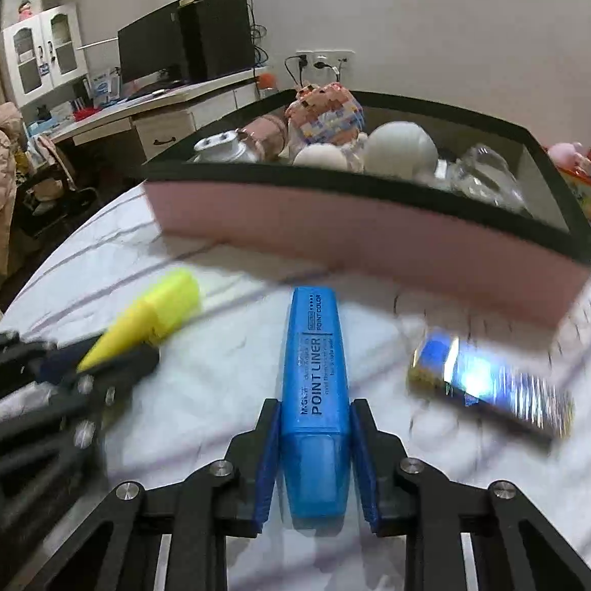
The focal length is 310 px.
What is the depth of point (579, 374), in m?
0.119
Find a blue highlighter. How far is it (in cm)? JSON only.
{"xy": [315, 426], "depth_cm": 10.0}
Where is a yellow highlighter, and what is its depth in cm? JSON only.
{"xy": [165, 307], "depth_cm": 14.1}
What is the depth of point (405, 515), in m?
0.062
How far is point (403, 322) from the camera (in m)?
0.147
